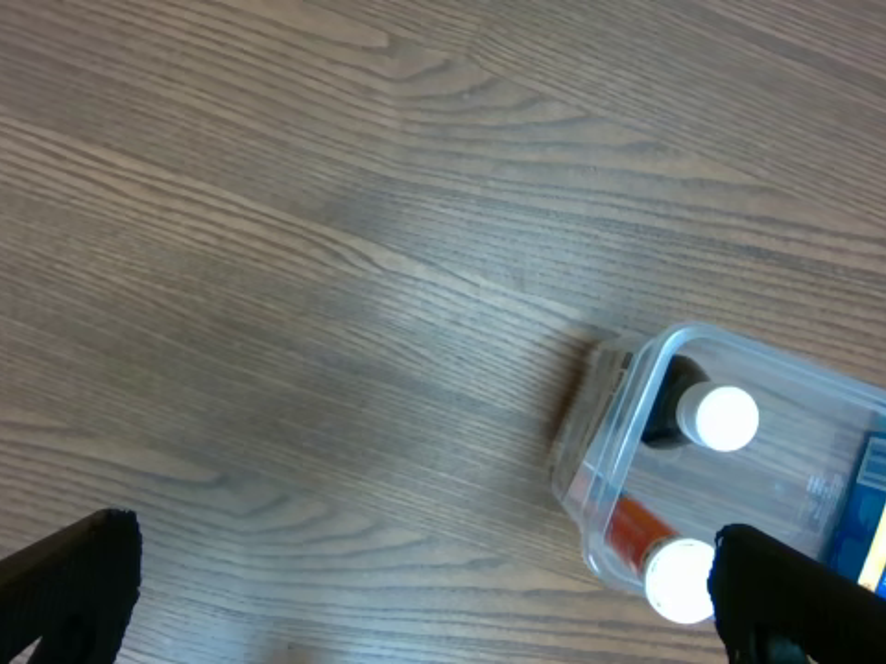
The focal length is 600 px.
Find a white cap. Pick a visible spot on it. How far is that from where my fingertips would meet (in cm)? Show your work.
Where the fingertips would meet: at (417, 546), depth: about 9.5 cm
White cap: at (718, 415), depth: about 26.5 cm
Ahead = object depth - fingertip depth = 26.5 - 9.5 = 17.0 cm
Right of the fingertips: about 13.2 cm
Down from the fingertips: about 0.3 cm
Straight-line distance = sqrt(ahead^2 + right^2 + down^2) = sqrt(17.0^2 + 13.2^2 + 0.3^2) = 21.5 cm
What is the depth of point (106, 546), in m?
0.086
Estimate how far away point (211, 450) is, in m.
0.360
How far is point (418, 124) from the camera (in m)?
0.365
